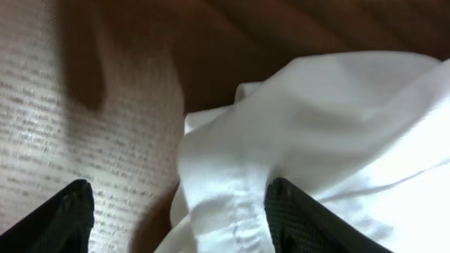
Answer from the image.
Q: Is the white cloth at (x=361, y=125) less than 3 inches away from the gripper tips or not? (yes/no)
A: no
